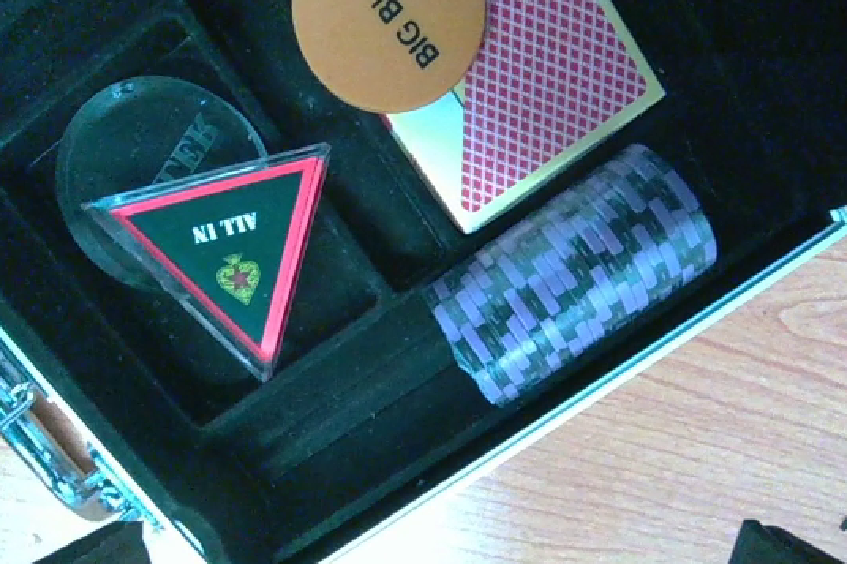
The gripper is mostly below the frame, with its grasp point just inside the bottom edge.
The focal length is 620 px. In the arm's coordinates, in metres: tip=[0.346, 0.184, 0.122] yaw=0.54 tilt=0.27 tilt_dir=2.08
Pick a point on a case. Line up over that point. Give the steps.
Case: at (278, 473)
Spot straight below the gripper: (441, 388)
Error right in the picture ≈ -0.054 m
Error up in the picture ≈ -0.032 m
Picture right, in the arm's axes = (cos(yaw), sin(yaw)) = (cos(0.54), sin(0.54)) = (0.858, 0.514)
Picture up, in the arm's axes = (-sin(yaw), cos(yaw)) = (-0.514, 0.858)
Move = error right × picture right + error up × picture up = -0.054 × (0.858, 0.514) + (-0.032) × (-0.514, 0.858) = (-0.030, -0.055) m
New position = tip + move = (0.346, 0.184) + (-0.030, -0.055) = (0.316, 0.129) m
Length of the move = √((-0.030)² + (-0.055)²) = 0.063 m
Lined up already (within 0.02 m)? 0.063 ≥ 0.02, so no
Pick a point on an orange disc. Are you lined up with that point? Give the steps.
Orange disc: at (391, 29)
Spot straight below the gripper: (441, 388)
Error right in the picture ≈ -0.014 m
Error up in the picture ≈ 0.099 m
Picture right, in the arm's axes = (cos(yaw), sin(yaw)) = (cos(0.54), sin(0.54)) = (0.858, 0.514)
Picture up, in the arm's axes = (-sin(yaw), cos(yaw)) = (-0.514, 0.858)
Move = error right × picture right + error up × picture up = -0.014 × (0.858, 0.514) + 0.099 × (-0.514, 0.858) = (-0.063, 0.078) m
New position = tip + move = (0.346, 0.184) + (-0.063, 0.078) = (0.283, 0.262) m
Length of the move = √((-0.063)² + 0.078²) = 0.100 m
Lined up (within 0.02 m)? 0.100 ≥ 0.02, so no
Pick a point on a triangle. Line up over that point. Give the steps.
Triangle: at (229, 234)
Spot straight below the gripper: (441, 388)
Error right in the picture ≈ -0.061 m
Error up in the picture ≈ 0.047 m
Picture right, in the arm's axes = (cos(yaw), sin(yaw)) = (cos(0.54), sin(0.54)) = (0.858, 0.514)
Picture up, in the arm's axes = (-sin(yaw), cos(yaw)) = (-0.514, 0.858)
Move = error right × picture right + error up × picture up = -0.061 × (0.858, 0.514) + 0.047 × (-0.514, 0.858) = (-0.076, 0.009) m
New position = tip + move = (0.346, 0.184) + (-0.076, 0.009) = (0.270, 0.193) m
Length of the move = √((-0.076)² + 0.009²) = 0.077 m
Lined up already (within 0.02 m)? 0.077 ≥ 0.02, so no
